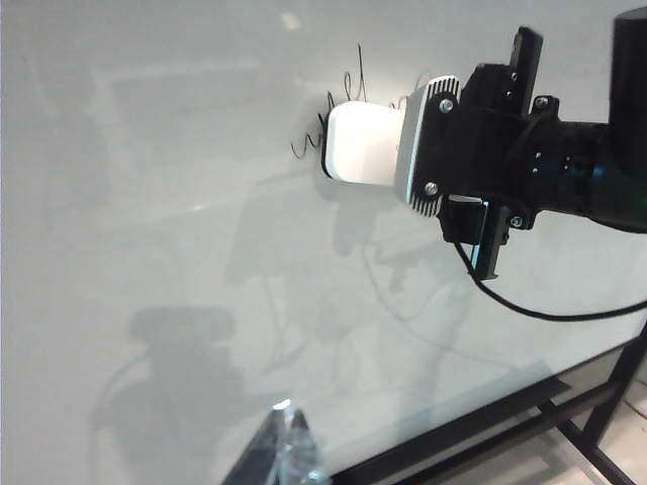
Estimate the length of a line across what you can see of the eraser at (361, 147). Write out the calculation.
True size ~ 6.6 cm
Edge pixels: (357, 182), (367, 102)
Size in the image = sqrt((367 - 357)**2 + (182 - 102)**2) = 81 px
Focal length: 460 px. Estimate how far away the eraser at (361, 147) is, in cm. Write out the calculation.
Distance from the camera = focal length * true size / size in the image = 460 * 6.6 / 81 = 37.5 cm
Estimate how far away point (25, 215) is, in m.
0.308
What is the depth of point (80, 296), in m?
0.351
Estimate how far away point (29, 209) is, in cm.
30.8
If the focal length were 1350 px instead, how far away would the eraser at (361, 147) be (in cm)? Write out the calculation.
Distance from the camera = focal length * true size / size in the image = 1350 * 6.6 / 81 = 110.0 cm
